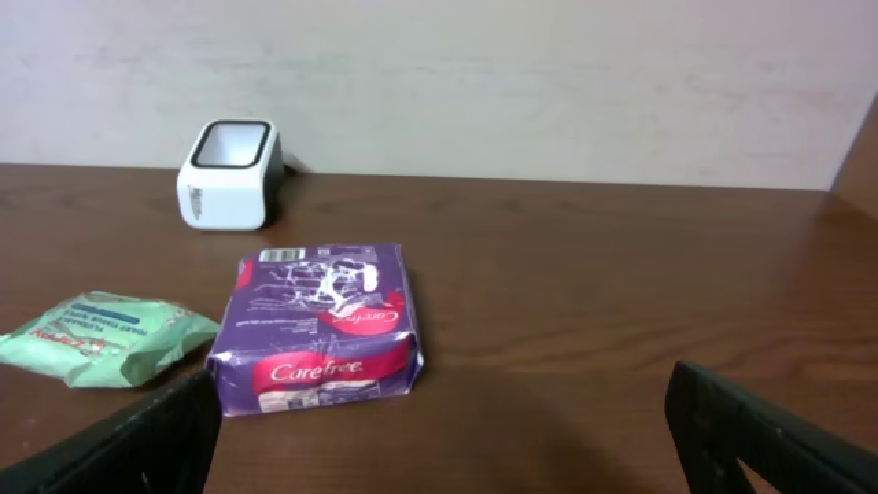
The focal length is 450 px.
How far do I need to slide sideways to line up with the pale green packet? Tell me briefly.
Just about 21.7 centimetres left.
How far ahead along the tool axis is the pale green packet from the TCP? Tell me briefly.
Something like 16.3 centimetres.
